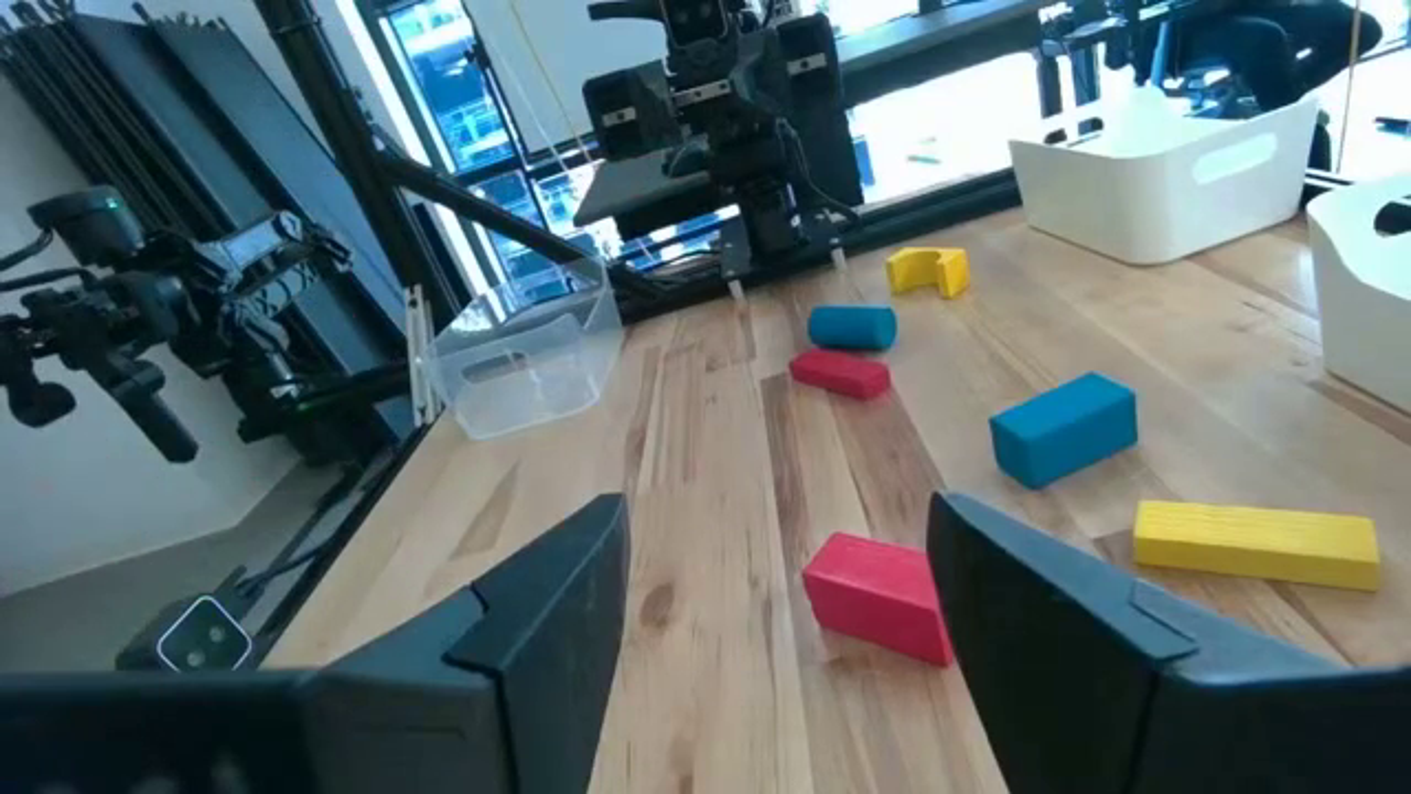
1. To reach the red block at (869, 585), does the white plastic bin at (1162, 186) need to go left or right, judging by the image? Return JSON.
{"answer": "left"}
2. Is the width of the blue bar block at (1070, 428) smaller than 0.6 inches? Return JSON.
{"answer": false}
3. From what you can see on screen, is the red block at (869, 585) up or down from the white plastic bin at (1162, 186)? Return JSON.
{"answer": "down"}
4. vertically in the picture, does the white plastic bin at (1162, 186) go down or up to reach the blue bar block at (1070, 428)? Return JSON.
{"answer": "down"}
5. The red block at (869, 585) is the target. Does the white plastic bin at (1162, 186) need to go farther from the camera or closer to it to reach it? Answer with one word. Return JSON.
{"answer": "closer"}
